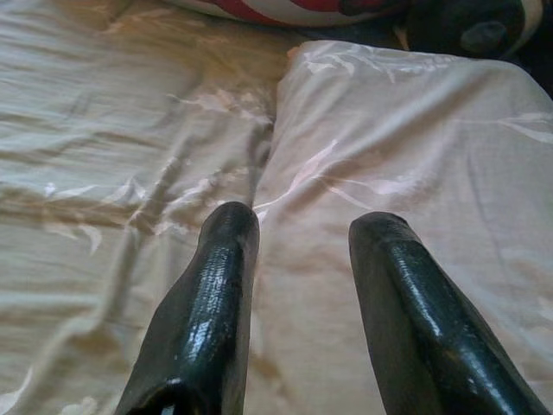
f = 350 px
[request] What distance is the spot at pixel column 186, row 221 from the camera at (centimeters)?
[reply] The camera is 38.0 cm from the spot at pixel column 186, row 221.
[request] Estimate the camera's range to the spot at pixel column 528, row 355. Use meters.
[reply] Its depth is about 0.244 m.
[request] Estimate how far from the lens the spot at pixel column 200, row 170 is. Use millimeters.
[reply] Around 419 mm.
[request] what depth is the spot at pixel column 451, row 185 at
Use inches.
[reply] It's 13.3 in away.
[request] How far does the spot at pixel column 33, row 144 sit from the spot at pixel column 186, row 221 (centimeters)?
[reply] 19.9 cm
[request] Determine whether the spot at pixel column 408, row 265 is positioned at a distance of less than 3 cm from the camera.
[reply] Nope.
